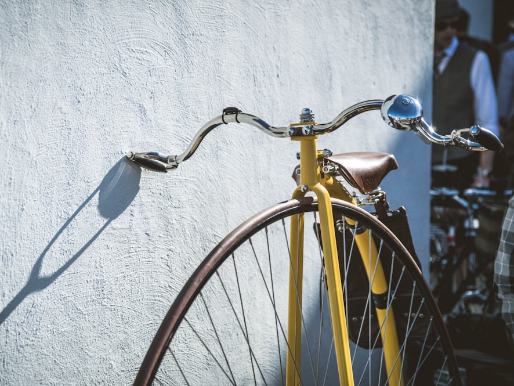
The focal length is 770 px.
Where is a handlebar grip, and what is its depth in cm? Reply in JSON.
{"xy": [149, 162], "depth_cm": 139.8}
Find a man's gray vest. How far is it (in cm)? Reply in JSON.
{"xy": [453, 101], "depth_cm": 318.5}
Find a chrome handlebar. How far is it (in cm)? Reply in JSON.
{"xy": [390, 111], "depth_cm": 118.6}
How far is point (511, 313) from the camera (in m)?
1.584
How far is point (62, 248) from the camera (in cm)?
131.6
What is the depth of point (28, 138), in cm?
126.0
